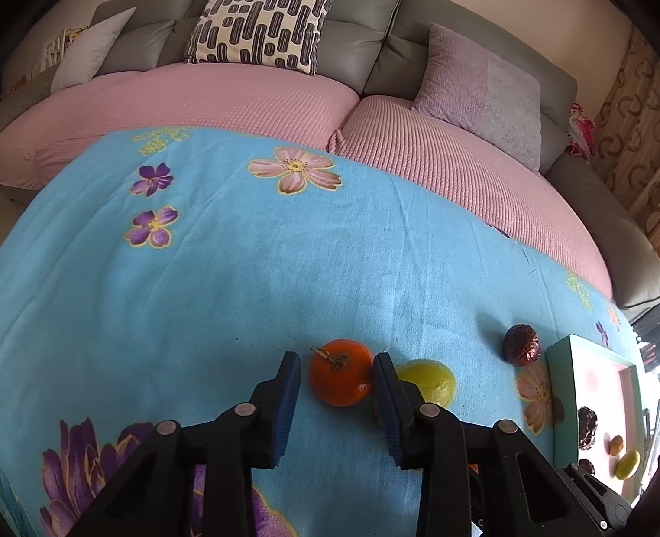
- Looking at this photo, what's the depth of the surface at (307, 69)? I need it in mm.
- 545 millimeters
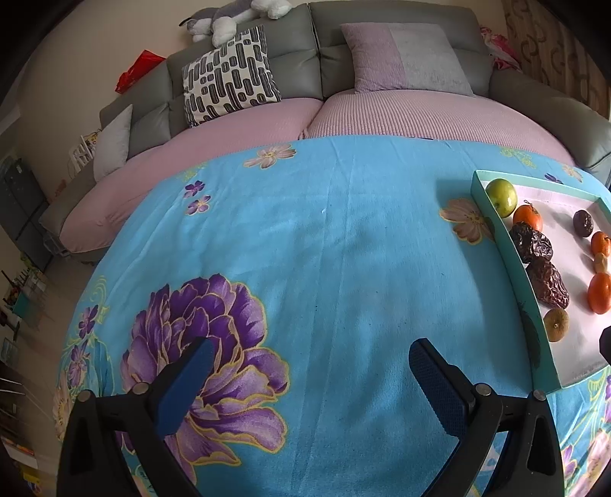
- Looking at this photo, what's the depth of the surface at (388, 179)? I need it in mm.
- 253 millimeters
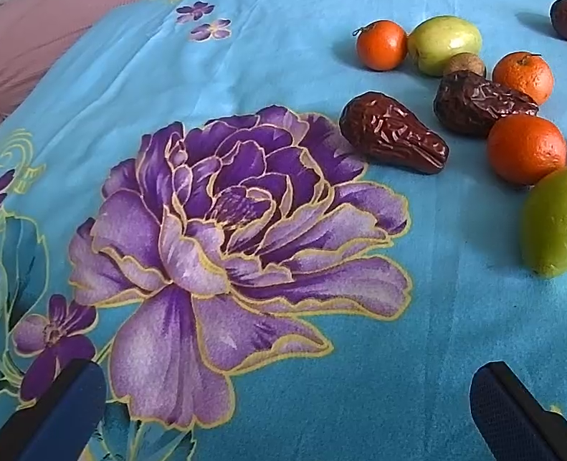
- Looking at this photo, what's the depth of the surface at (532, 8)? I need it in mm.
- 286 millimeters
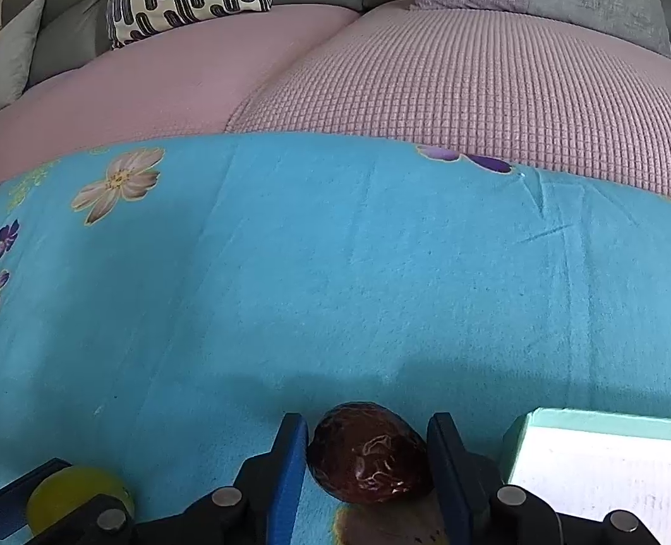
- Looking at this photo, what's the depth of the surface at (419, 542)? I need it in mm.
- 104 millimeters
